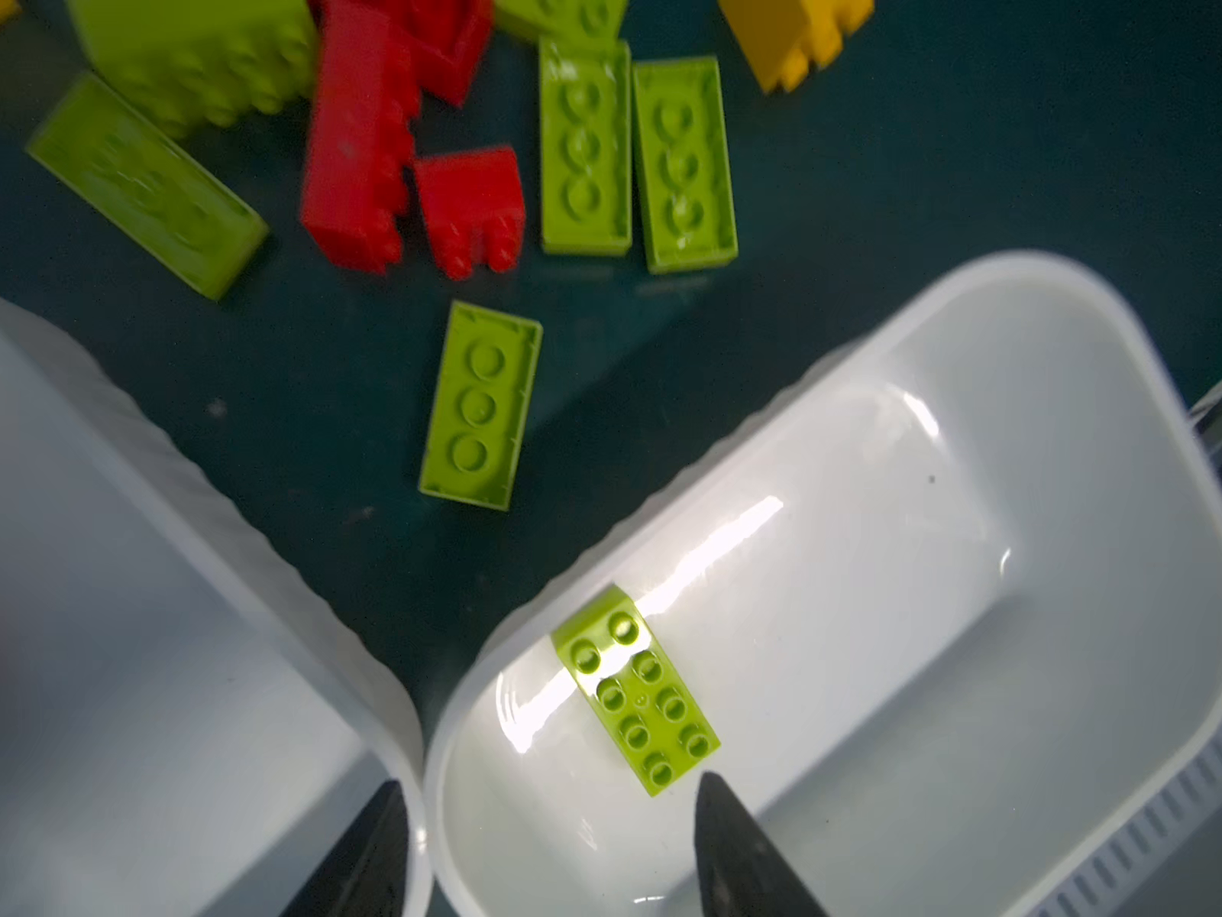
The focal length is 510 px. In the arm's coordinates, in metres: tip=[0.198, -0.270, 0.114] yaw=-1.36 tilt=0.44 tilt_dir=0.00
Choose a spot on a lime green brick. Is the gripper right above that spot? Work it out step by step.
Lime green brick: at (493, 341)
Spot straight below the gripper: (517, 623)
Offset right in the image: about -0.008 m
Offset up in the image: about 0.097 m
Image right, in the arm's axes = (cos(yaw), sin(yaw)) = (cos(-1.36), sin(-1.36)) = (0.209, -0.978)
Image up, in the arm's axes = (-sin(yaw), cos(yaw)) = (0.978, 0.209)
Move = offset right * image right + offset up * image up = -0.008 * (0.209, -0.978) + 0.097 * (0.978, 0.209) = (0.093, 0.028) m
Goal = tip + move = (0.198, -0.270) + (0.093, 0.028) = (0.291, -0.242) m
Distance to move = sqrt(0.093^2 + 0.028^2) = 0.097 m
Lined up (within 0.02 m)? 0.097 >= 0.02, so no
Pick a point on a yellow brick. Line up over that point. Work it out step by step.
Yellow brick: at (788, 33)
Spot straight below the gripper: (517, 623)
Offset right in the image: about 0.096 m
Offset up in the image: about 0.197 m
Image right, in the arm's axes = (cos(yaw), sin(yaw)) = (cos(-1.36), sin(-1.36)) = (0.209, -0.978)
Image up, in the arm's axes = (-sin(yaw), cos(yaw)) = (0.978, 0.209)
Move = offset right * image right + offset up * image up = 0.096 * (0.209, -0.978) + 0.197 * (0.978, 0.209) = (0.213, -0.053) m
Goal = tip + move = (0.198, -0.270) + (0.213, -0.053) = (0.411, -0.323) m
Distance to move = sqrt(0.213^2 + (-0.053)^2) = 0.219 m
Lined up already (within 0.02 m)? 0.219 >= 0.02, so no
